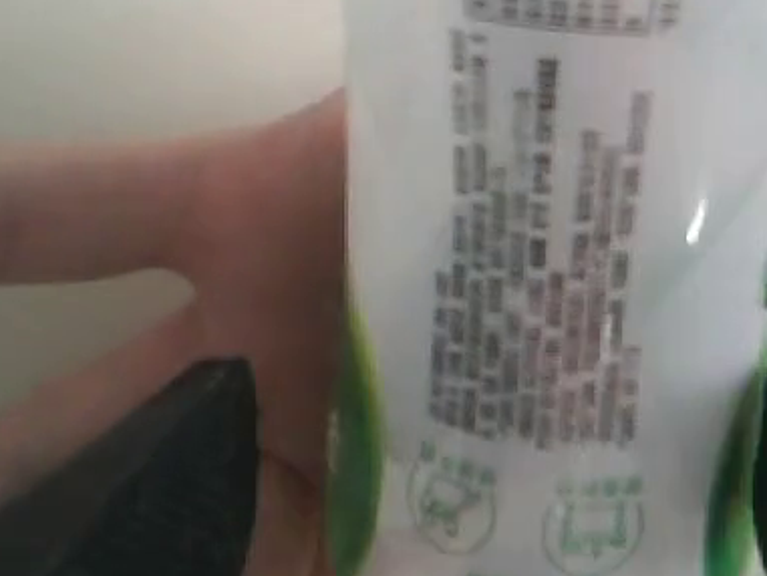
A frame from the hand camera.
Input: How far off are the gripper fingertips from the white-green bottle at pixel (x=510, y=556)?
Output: Approximately 19 millimetres
